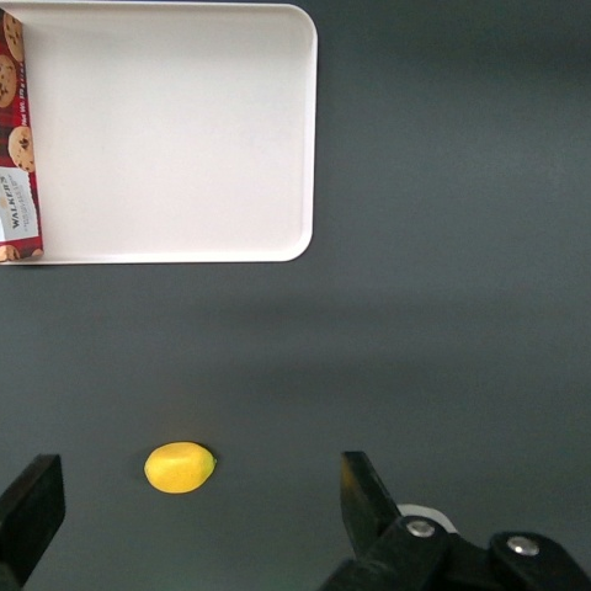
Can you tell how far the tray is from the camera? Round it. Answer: Roughly 0.52 meters.
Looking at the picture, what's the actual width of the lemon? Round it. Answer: 0.08 meters or so.
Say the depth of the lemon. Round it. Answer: I'd say 0.56 meters.
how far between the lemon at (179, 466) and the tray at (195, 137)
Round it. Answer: About 0.38 meters.
